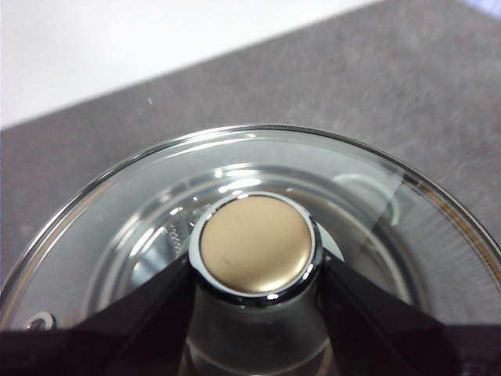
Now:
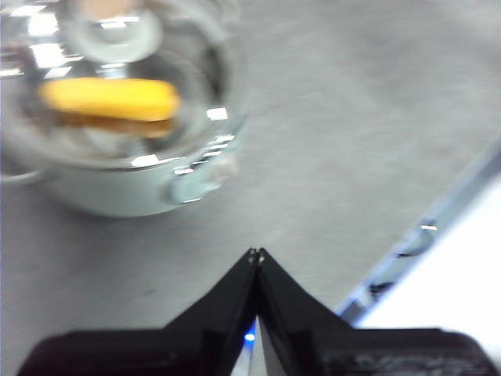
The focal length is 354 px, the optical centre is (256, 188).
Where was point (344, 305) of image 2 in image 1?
out of view
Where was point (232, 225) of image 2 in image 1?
out of view
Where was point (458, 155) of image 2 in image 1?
out of view
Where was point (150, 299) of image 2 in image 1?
out of view
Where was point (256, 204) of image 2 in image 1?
out of view
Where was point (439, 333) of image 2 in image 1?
on the gripper
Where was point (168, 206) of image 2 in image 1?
out of view
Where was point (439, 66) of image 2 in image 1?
out of view
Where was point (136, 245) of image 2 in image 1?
out of view
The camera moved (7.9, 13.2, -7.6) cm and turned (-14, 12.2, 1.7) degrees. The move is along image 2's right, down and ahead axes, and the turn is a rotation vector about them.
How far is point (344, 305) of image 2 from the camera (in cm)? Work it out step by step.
Match in image 1: out of view, so can't triangulate
Depth by eye: about 42.3 cm
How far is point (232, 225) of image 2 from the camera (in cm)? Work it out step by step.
Match in image 1: out of view, so can't triangulate
Depth by eye: about 43.9 cm
